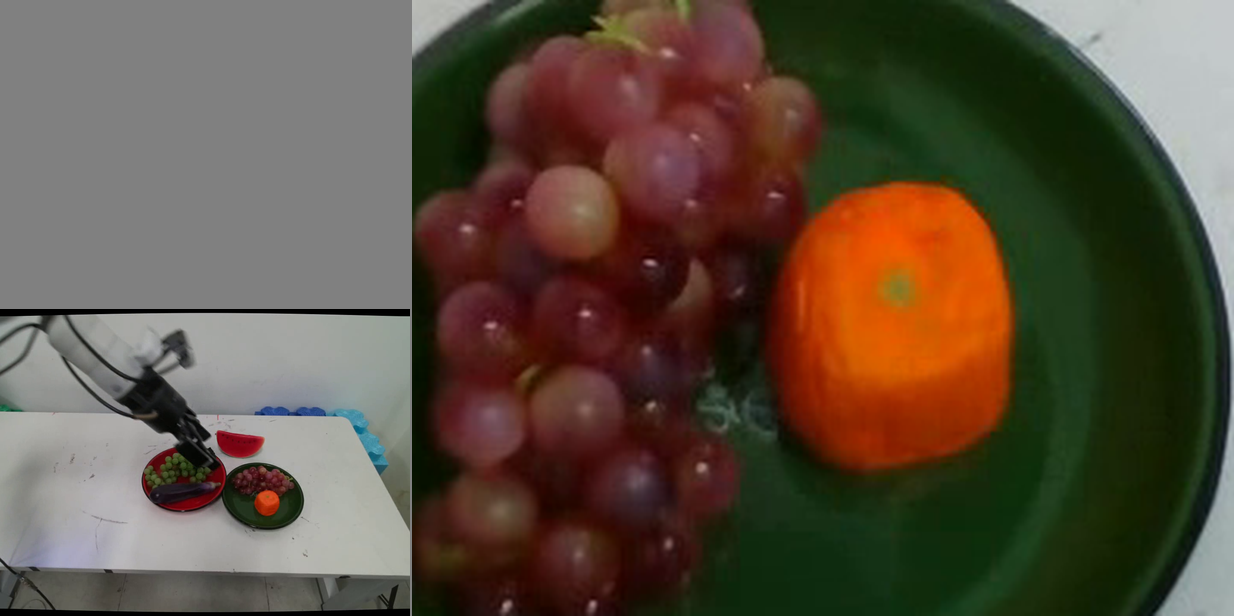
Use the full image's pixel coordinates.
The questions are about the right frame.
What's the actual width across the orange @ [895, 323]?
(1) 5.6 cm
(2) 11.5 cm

1

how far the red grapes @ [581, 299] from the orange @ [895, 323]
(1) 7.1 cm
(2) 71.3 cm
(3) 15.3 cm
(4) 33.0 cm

1

